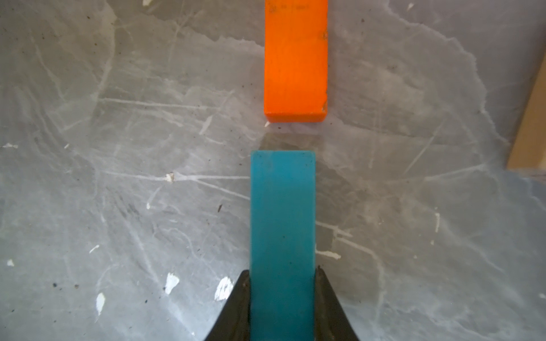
Input: is the surface at (335, 286) closer than 60 mm to the camera
(1) No
(2) Yes
Output: 1
Input: How far off is the surface at (461, 128) from the surface at (144, 184)?
(1) 105 mm
(2) 167 mm
Output: 2
Input: Could you estimate how far the surface at (265, 149) is from the camera?
(1) 101 mm
(2) 212 mm
Output: 1
Input: Give an estimate of the distance between the surface at (494, 78) and the surface at (166, 141).
(1) 258 mm
(2) 389 mm
(3) 171 mm
Output: 3
Input: distance camera the surface at (166, 141)
(1) 105 mm
(2) 405 mm
(3) 207 mm
Output: 1
